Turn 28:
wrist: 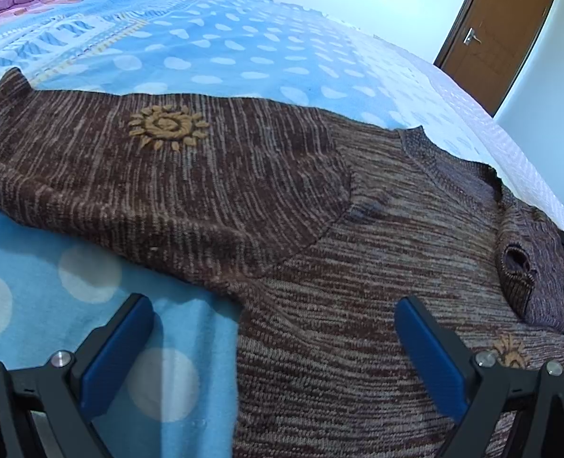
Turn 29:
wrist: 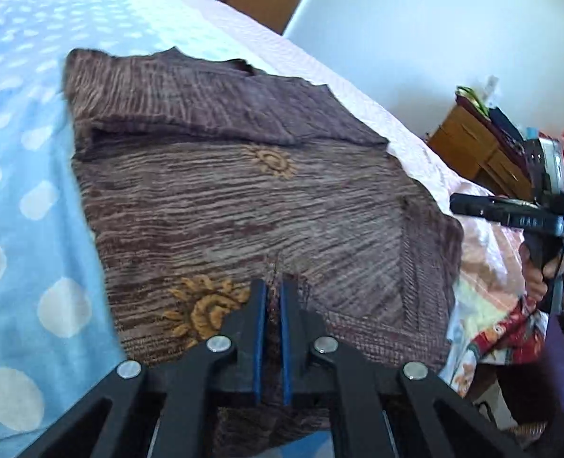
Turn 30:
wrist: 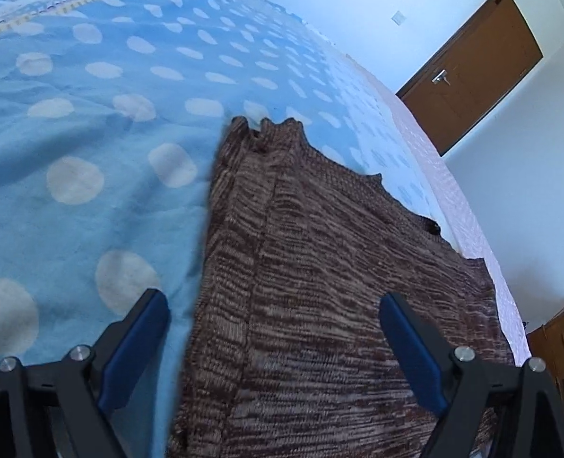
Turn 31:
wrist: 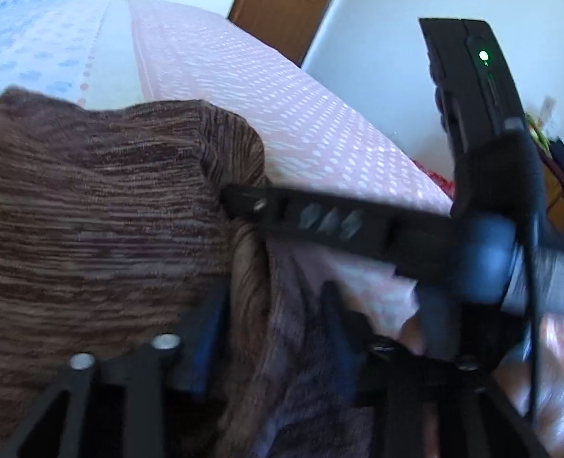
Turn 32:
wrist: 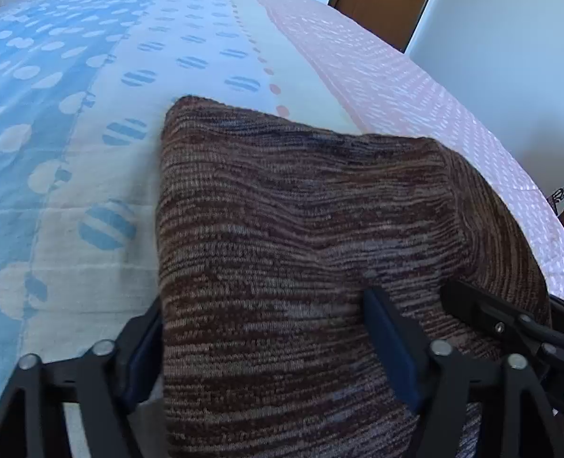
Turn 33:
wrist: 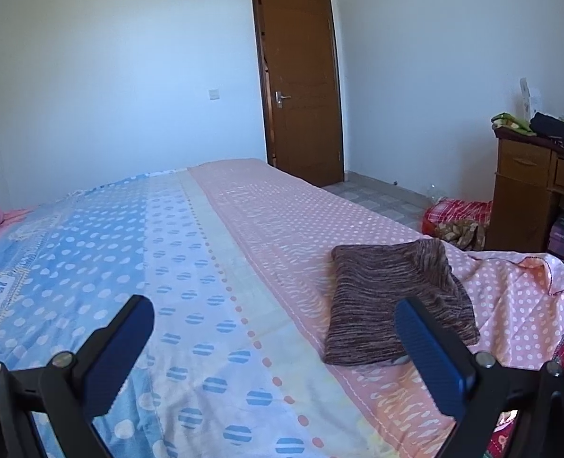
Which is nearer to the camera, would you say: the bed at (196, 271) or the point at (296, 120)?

The bed at (196, 271)

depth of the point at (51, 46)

~56.8 in

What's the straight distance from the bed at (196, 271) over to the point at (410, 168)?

~87.5 in

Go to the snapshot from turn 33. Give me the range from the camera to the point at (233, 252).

~24.7 in

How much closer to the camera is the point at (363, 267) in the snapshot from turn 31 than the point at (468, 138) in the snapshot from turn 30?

83.1 in

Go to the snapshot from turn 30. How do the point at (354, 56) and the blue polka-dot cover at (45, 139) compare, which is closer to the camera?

The blue polka-dot cover at (45, 139)

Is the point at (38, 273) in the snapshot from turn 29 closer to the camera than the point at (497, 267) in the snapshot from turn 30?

Yes

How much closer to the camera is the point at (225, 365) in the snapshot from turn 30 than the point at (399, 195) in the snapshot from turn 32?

2.4 in

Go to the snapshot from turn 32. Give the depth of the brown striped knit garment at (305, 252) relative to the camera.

~4.3 in

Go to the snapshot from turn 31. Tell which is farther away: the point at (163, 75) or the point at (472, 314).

The point at (163, 75)

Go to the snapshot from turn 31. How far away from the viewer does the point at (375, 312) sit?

~6.7 in

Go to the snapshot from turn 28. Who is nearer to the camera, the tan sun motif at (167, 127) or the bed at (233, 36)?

The tan sun motif

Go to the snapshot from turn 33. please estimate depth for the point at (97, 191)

~50.4 in

